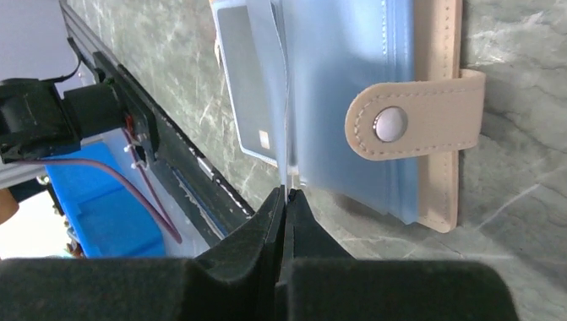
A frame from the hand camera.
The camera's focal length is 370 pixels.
> How far from the camera would you say the spot at column 427, row 210 is (millimeters)? Use a full sentence.
The picture puts the spot at column 427, row 210 at a depth of 144 mm.
> Which is the more distant of the spot at column 215, row 149 and the spot at column 317, row 1? Use a full sentence.
Comparing the spot at column 215, row 149 with the spot at column 317, row 1, the object at greater depth is the spot at column 215, row 149.
> Report the depth value at the spot at column 282, row 124. Answer in millimeters. Use a full sentence.
In camera coordinates, the spot at column 282, row 124 has a depth of 185 mm.
> Work out which of the spot at column 158, row 204 and the spot at column 364, row 255 is closer to the camera. Use a full sentence.
Between the spot at column 158, row 204 and the spot at column 364, row 255, the one more in the foreground is the spot at column 364, row 255.
> Work out how far the spot at column 554, row 193 is from the camera's viewpoint. Answer in millimeters. Use a full sentence.
The distance from the camera to the spot at column 554, row 193 is 107 mm.
> Please give distance of the spot at column 317, row 1 from the spot at column 158, row 204. Answer in millimeters. Reply in plain English.
Straight-line distance, the spot at column 317, row 1 to the spot at column 158, row 204: 476 mm.
> Kindly provide the distance between the spot at column 364, row 255 and the spot at column 554, row 193. Answer in millimeters. Use a full sentence.
As the crow flies, the spot at column 364, row 255 to the spot at column 554, row 193 is 106 mm.
